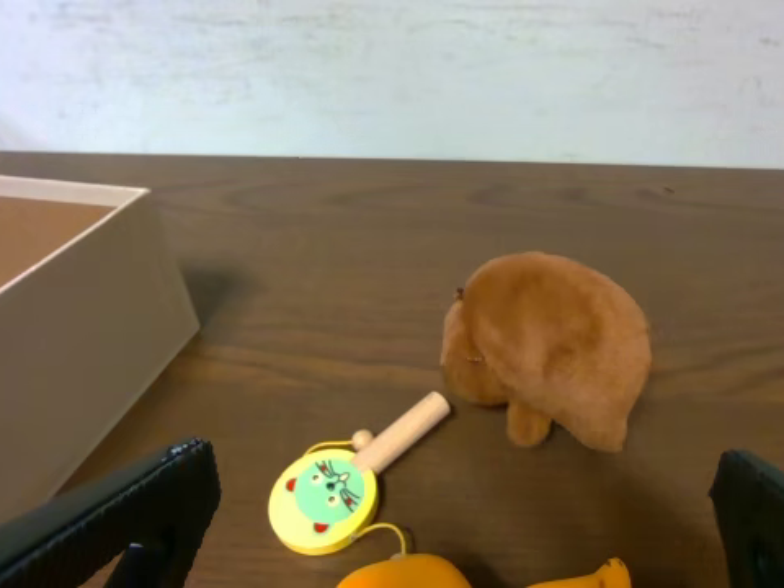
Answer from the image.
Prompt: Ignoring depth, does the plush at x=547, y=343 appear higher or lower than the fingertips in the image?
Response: Higher

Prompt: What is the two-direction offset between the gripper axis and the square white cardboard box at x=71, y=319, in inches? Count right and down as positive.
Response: [-7.4, +1.8]

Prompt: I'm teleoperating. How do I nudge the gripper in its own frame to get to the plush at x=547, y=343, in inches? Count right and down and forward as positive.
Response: [+1.6, +2.1, +5.6]

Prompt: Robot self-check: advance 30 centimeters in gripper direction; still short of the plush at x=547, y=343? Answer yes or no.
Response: No

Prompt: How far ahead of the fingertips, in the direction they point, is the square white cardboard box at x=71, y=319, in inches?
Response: 5.9

